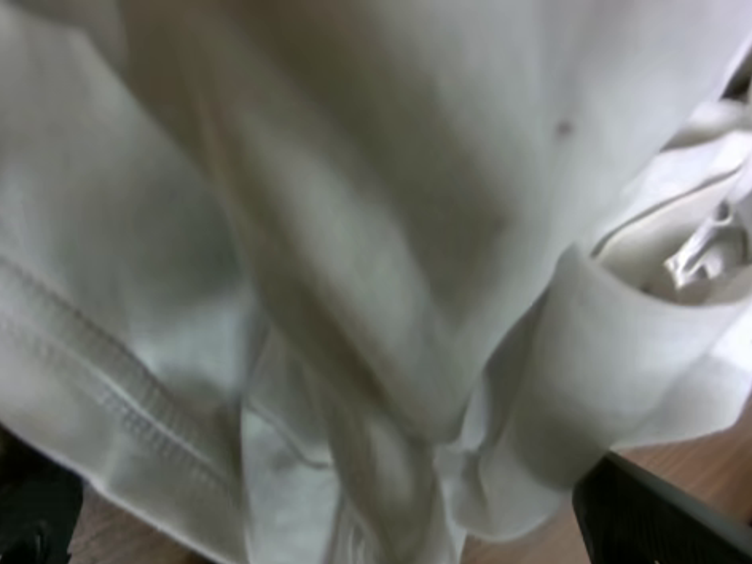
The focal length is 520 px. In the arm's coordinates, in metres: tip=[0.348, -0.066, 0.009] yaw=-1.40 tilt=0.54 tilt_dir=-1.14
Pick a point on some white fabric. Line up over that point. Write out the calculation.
White fabric: at (308, 249)
Going straight down, the gripper lands at: (300, 444)
Offset right in the picture ≈ 0.001 m
Offset up in the picture ≈ 0.039 m
Picture right, in the arm's axes = (cos(yaw), sin(yaw)) = (cos(-1.40), sin(-1.40)) = (0.170, -0.985)
Picture up, in the arm's axes = (-sin(yaw), cos(yaw)) = (0.985, 0.170)
Move = offset right × picture right + offset up × picture up = 0.001 × (0.170, -0.985) + 0.039 × (0.985, 0.170) = (0.039, 0.006) m
Target = tip + move = (0.348, -0.066) + (0.039, 0.006) = (0.387, -0.060) m
Length of the move = √(0.039² + 0.006²) = 0.039 m
Lined up before the move (within 0.02 m)? 0.039 ≥ 0.02, so no
